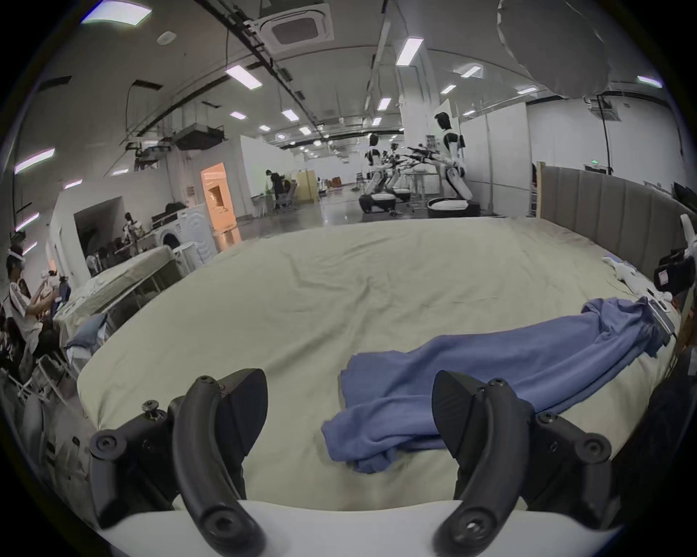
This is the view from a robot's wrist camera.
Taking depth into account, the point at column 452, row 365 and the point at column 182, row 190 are 27 ft apart.
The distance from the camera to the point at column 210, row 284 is 2 ft.
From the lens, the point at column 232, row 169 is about 19 ft away.
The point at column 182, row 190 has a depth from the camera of 17 ft.
